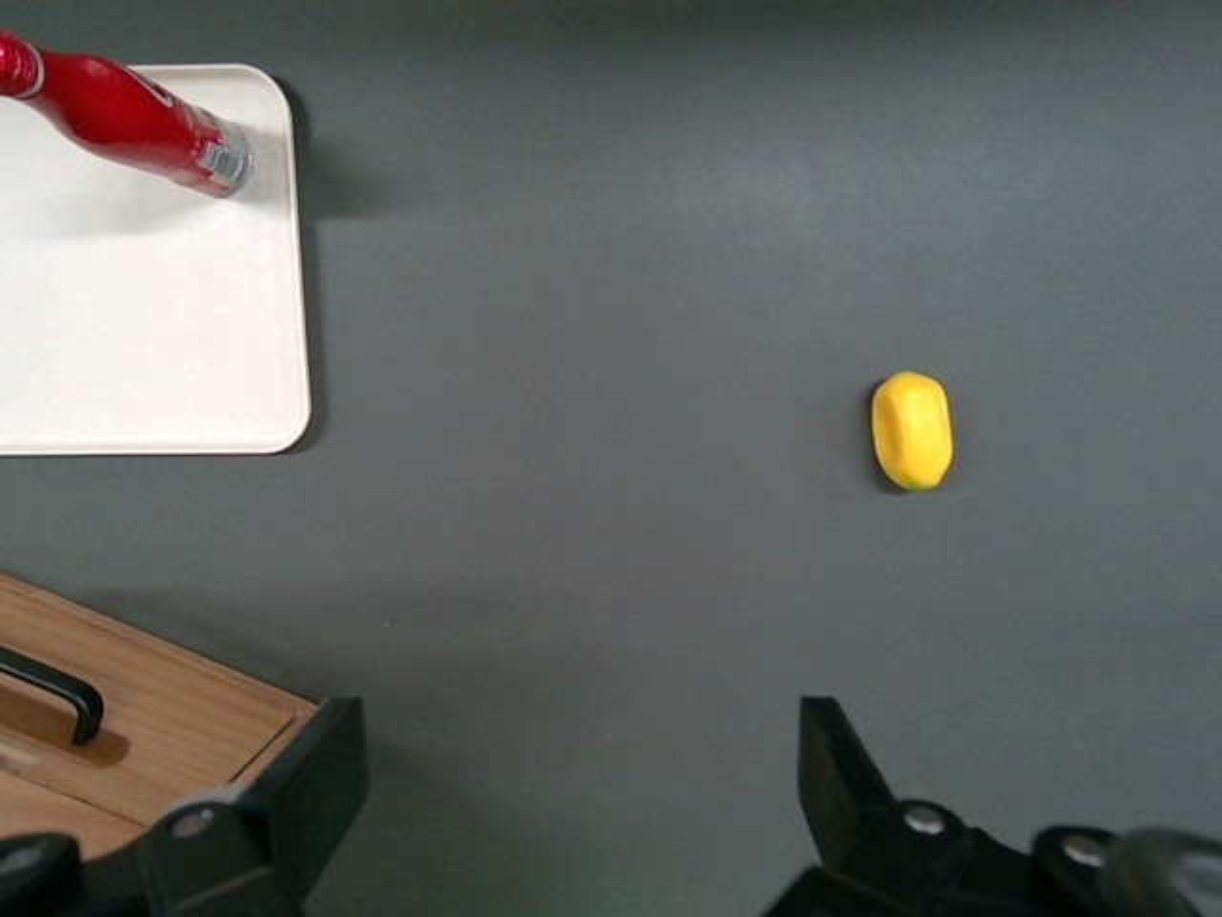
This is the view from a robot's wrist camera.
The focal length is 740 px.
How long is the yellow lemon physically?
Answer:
about 7.9 cm
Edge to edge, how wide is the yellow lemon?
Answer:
about 5.0 cm
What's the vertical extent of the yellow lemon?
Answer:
about 5.1 cm
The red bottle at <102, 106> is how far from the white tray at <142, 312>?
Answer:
about 18.3 cm
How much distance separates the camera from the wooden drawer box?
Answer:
about 48.6 cm
